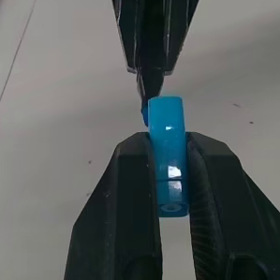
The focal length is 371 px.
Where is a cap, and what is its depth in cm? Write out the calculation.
Location: (167, 142)
Edges: (164, 97), (172, 216)
Apparent size = sqrt((172 - 164)^2 + (216 - 97)^2) = 119 px
True size: about 3.1 cm
Depth = focal length * true size / apparent size = 371 * 3.1 / 119 = 9.7 cm
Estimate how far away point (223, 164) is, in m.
0.079
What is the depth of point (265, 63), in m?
0.275
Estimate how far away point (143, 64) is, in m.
0.121
